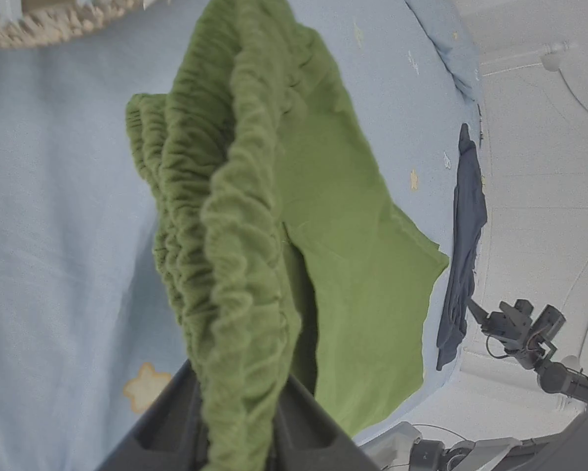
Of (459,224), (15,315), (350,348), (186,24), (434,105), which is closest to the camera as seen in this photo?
(15,315)

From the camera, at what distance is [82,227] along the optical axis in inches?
4.10

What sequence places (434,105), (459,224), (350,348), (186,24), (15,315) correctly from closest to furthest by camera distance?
(15,315) → (186,24) → (350,348) → (434,105) → (459,224)

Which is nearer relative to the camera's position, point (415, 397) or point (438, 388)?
point (415, 397)

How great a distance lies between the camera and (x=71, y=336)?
0.332 ft

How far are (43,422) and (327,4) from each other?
46.8cm

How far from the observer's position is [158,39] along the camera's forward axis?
0.390 feet

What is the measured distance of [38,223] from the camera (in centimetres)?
8.7

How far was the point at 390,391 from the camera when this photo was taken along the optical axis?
13.76 inches

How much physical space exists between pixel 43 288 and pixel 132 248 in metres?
0.055

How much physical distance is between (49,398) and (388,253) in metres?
0.335

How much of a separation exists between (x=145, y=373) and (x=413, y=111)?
50.6cm

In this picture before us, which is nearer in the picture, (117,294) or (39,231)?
(39,231)

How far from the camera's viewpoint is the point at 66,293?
0.327 feet

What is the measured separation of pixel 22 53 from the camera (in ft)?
0.214

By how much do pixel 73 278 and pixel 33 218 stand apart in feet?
0.127

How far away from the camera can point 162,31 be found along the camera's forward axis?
119mm

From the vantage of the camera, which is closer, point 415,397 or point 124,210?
point 124,210

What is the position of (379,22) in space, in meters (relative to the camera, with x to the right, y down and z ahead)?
(0.157, -0.337, 0.339)

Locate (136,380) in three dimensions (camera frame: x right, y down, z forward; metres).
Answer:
(-0.095, 0.095, 0.130)

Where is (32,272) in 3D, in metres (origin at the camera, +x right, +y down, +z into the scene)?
(-0.130, 0.022, 0.086)

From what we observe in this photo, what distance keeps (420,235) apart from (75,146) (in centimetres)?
40.7

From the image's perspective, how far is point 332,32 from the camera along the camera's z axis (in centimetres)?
24.8
